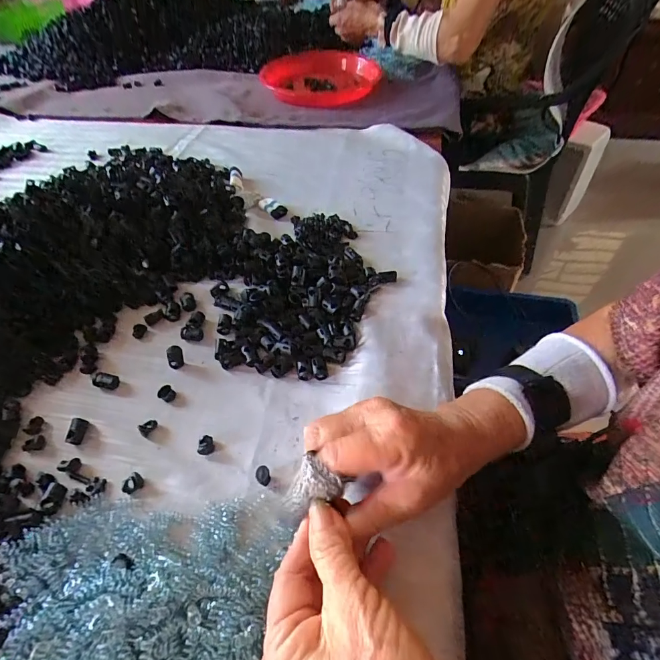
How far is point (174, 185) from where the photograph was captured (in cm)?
47.2

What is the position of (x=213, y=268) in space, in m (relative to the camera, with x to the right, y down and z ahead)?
(-0.127, -0.067, 0.417)

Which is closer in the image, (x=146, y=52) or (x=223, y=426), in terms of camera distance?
(x=223, y=426)

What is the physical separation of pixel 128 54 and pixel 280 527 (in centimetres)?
101.8

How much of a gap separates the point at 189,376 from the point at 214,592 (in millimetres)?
176

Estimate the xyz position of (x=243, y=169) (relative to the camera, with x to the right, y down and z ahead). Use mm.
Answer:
(-126, -232, 554)

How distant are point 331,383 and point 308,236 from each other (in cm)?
18.6

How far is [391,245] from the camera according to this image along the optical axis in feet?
1.438

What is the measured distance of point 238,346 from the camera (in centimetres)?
35.9

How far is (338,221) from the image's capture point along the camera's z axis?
46.0 cm

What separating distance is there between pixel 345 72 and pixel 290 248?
388 mm

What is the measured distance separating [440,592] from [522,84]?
793mm

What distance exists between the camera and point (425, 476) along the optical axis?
22.6cm

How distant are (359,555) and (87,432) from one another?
0.770 ft

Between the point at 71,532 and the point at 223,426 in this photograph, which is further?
the point at 223,426

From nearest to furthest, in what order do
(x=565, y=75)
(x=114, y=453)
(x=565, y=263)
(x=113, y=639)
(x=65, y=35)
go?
(x=113, y=639), (x=114, y=453), (x=565, y=75), (x=65, y=35), (x=565, y=263)

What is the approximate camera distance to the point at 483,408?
10.70 inches

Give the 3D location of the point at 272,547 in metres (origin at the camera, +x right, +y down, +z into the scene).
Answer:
(-0.038, 0.143, 0.251)

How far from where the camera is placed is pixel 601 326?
11.81 inches

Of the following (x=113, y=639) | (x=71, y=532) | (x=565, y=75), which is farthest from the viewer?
(x=565, y=75)

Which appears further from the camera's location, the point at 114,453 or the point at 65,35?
the point at 65,35

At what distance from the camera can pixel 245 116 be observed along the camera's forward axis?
62.2 centimetres

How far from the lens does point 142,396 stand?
0.334 meters
